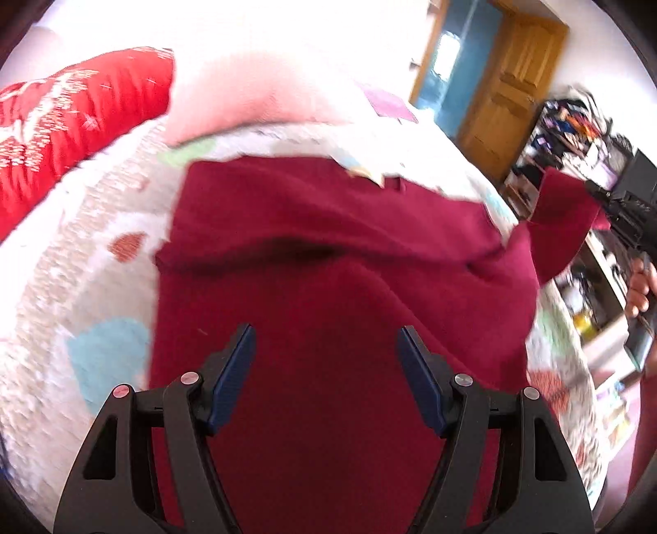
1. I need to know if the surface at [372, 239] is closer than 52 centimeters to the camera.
Yes
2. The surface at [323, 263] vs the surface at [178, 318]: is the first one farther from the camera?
Yes
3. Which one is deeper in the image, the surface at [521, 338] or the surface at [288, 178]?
surface at [288, 178]
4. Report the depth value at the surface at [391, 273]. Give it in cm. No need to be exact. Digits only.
21
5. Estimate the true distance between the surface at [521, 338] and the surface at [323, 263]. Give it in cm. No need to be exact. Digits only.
19
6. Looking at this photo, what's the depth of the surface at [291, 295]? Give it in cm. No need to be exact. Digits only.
18
